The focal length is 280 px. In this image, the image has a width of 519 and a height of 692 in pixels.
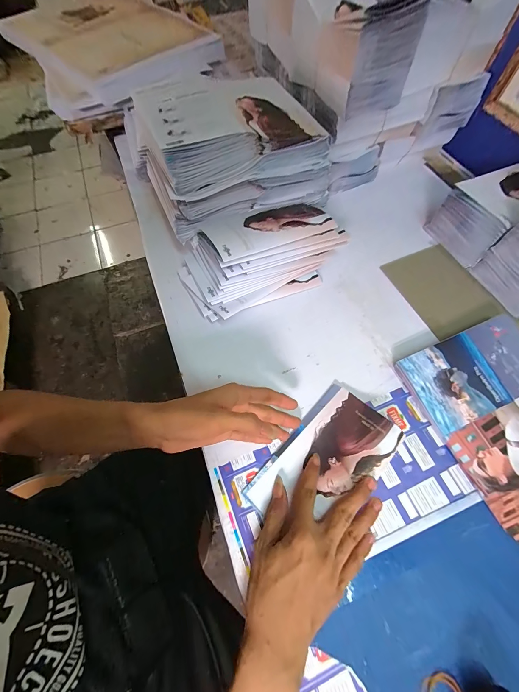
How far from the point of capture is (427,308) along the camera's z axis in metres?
0.43

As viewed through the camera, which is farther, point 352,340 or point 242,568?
point 352,340

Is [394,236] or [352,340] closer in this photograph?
[352,340]

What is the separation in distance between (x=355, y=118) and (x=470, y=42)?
19.3cm

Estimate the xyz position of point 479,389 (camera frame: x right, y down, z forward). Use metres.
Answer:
(0.277, 0.055, 0.355)

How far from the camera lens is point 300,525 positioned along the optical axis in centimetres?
27.3

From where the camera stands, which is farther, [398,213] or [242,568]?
[398,213]

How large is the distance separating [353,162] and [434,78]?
152mm

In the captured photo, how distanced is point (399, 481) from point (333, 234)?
329 millimetres

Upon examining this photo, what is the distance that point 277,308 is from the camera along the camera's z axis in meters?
0.43

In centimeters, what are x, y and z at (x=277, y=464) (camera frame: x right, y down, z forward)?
(2.2, 14.0, 33.3)

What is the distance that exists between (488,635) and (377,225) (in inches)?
23.54

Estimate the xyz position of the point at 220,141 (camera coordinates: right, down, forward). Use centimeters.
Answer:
(-4.7, -24.2, 33.6)

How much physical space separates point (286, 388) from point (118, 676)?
34.6 cm

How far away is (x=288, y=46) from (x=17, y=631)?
0.84 metres

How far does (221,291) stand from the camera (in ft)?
1.25

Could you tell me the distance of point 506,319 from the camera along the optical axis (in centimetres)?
39.2

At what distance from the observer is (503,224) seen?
1.261 feet

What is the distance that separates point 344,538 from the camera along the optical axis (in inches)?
11.06

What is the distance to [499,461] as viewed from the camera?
329 mm

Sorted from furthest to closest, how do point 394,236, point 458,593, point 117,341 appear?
point 117,341
point 394,236
point 458,593

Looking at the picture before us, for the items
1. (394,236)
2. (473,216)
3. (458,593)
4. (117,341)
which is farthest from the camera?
(117,341)

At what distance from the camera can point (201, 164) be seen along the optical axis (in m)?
0.35
